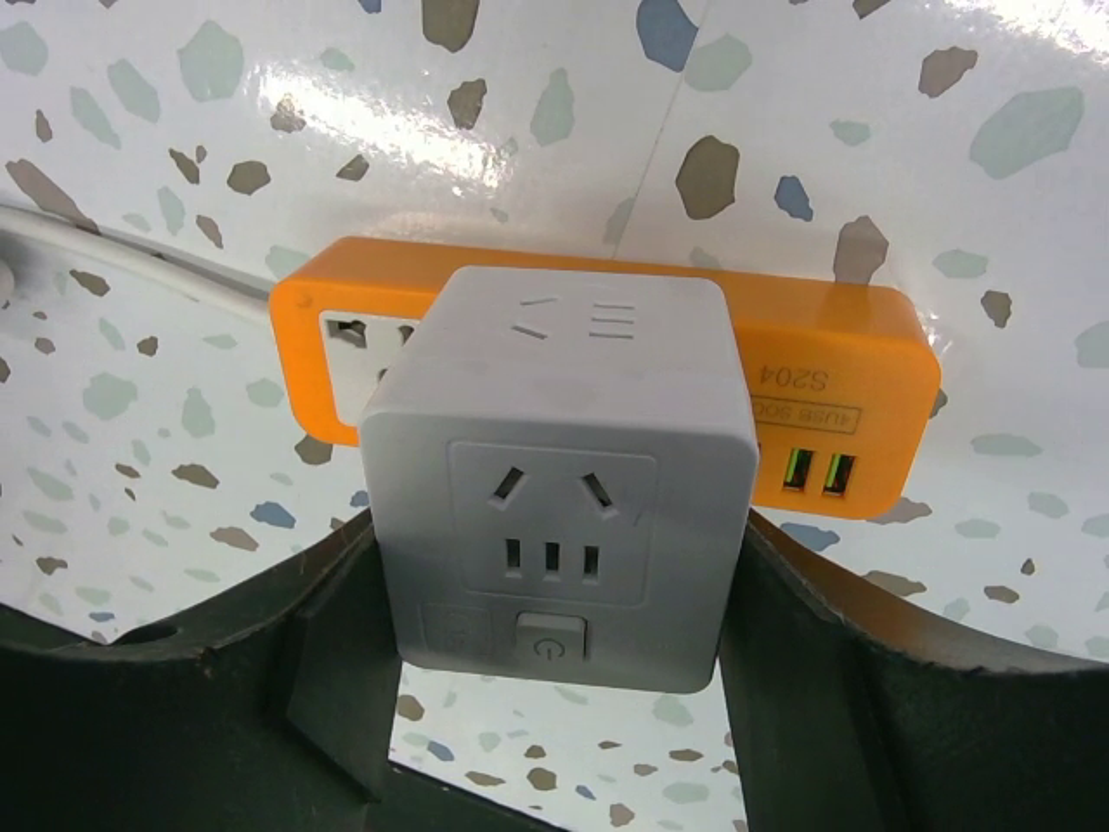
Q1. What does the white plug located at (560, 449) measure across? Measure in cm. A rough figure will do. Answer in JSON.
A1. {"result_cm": 6}

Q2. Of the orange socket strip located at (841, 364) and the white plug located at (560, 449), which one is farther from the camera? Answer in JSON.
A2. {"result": "orange socket strip"}

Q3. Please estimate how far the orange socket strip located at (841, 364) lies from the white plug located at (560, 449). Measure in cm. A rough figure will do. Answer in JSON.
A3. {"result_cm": 8}

